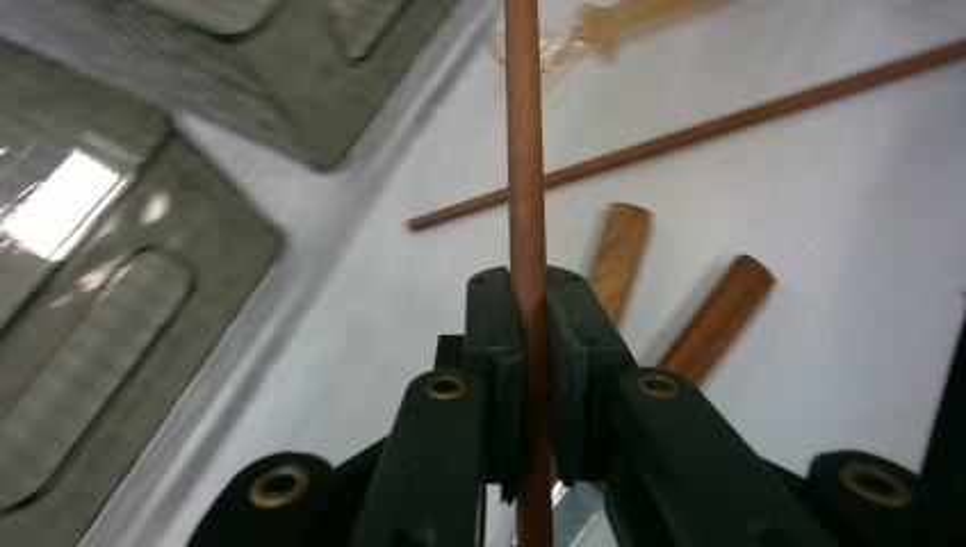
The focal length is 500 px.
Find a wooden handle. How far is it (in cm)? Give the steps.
Pixel: (730, 306)
Opposite edges: (701, 308), (736, 334)
Size in pixels = √((736 - 701)² + (334 - 308)²) = 44 px
True size ≈ 1.4 cm
Distance from the camera = focal length · true size / size in pixels = 500 · 1.4 / 44 = 15.9 cm
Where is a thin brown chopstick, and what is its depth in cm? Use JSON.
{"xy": [787, 103], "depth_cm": 21.0}
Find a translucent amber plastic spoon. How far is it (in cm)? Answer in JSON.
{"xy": [604, 23], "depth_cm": 22.4}
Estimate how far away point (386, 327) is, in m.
0.192
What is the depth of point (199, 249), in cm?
16.5
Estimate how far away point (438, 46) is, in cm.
24.1
